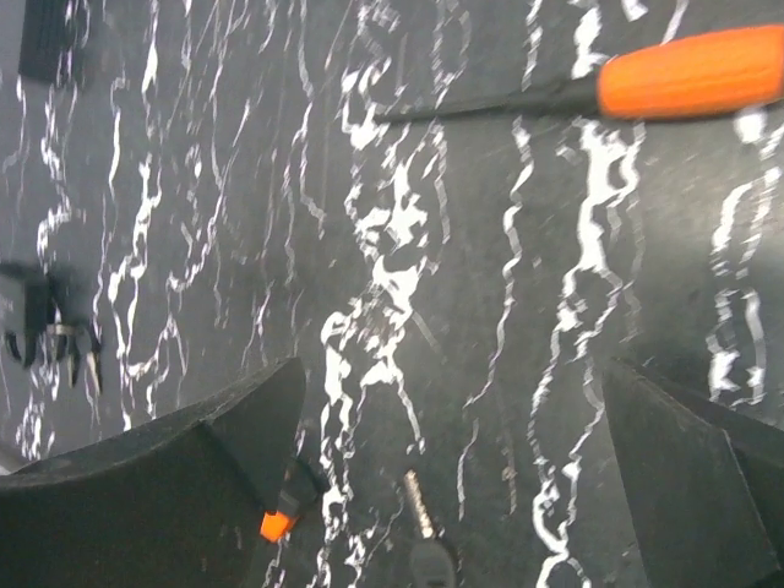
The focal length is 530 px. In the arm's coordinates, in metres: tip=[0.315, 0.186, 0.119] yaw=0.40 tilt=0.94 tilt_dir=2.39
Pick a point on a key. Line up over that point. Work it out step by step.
Key: pixel (431, 560)
Going straight down, the gripper lands at: (552, 329)
Offset right in the picture ≈ -0.067 m
Offset up in the picture ≈ -0.127 m
Picture right, in the arm's axes = (cos(yaw), sin(yaw)) = (cos(0.40), sin(0.40)) = (0.921, 0.389)
Picture up, in the arm's axes = (-sin(yaw), cos(yaw)) = (-0.389, 0.921)
Move = offset right × picture right + offset up × picture up = -0.067 × (0.921, 0.389) + (-0.127) × (-0.389, 0.921) = (-0.012, -0.143) m
Target = tip + move = (0.315, 0.186) + (-0.012, -0.143) = (0.303, 0.043) m
Length of the move = √((-0.012)² + (-0.143)²) = 0.144 m
Lined up before moving (within 0.02 m)? 0.144 ≥ 0.02, so no
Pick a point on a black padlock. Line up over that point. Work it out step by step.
Black padlock: pixel (25, 309)
Going straight down, the gripper lands at: (552, 329)
Offset right in the picture ≈ -0.428 m
Offset up in the picture ≈ -0.001 m
Picture right, in the arm's axes = (cos(yaw), sin(yaw)) = (cos(0.40), sin(0.40)) = (0.921, 0.389)
Picture up, in the arm's axes = (-sin(yaw), cos(yaw)) = (-0.389, 0.921)
Move = offset right × picture right + offset up × picture up = -0.428 × (0.921, 0.389) + (-0.001) × (-0.389, 0.921) = (-0.394, -0.167) m
Target = tip + move = (0.315, 0.186) + (-0.394, -0.167) = (-0.079, 0.019) m
Length of the move = √((-0.394)² + (-0.167)²) = 0.428 m
Lined up before moving (within 0.02 m)? 0.428 ≥ 0.02, so no
